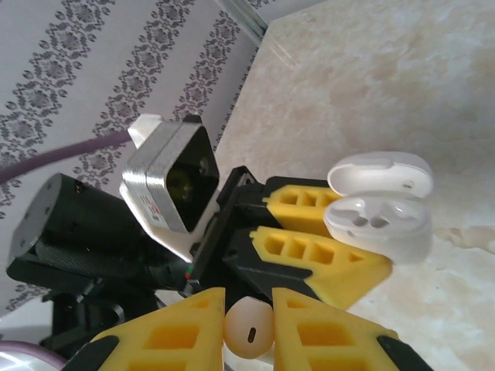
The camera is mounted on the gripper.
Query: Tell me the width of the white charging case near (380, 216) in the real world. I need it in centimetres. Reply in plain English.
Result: A grasp on the white charging case near (380, 216) requires a jaw opening of about 4.2 centimetres.
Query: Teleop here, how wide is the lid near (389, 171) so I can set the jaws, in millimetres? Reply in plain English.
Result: Measured across, the lid near (389, 171) comes to 18 millimetres.
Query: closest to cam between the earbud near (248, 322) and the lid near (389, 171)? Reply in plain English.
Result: Out of the earbud near (248, 322) and the lid near (389, 171), closest to the camera is the earbud.
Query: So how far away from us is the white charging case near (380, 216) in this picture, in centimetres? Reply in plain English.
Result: The z-distance from the camera to the white charging case near (380, 216) is 13.1 centimetres.
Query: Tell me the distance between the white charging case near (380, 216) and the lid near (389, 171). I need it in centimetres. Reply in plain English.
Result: The vector from the white charging case near (380, 216) to the lid near (389, 171) has a length of 2.0 centimetres.
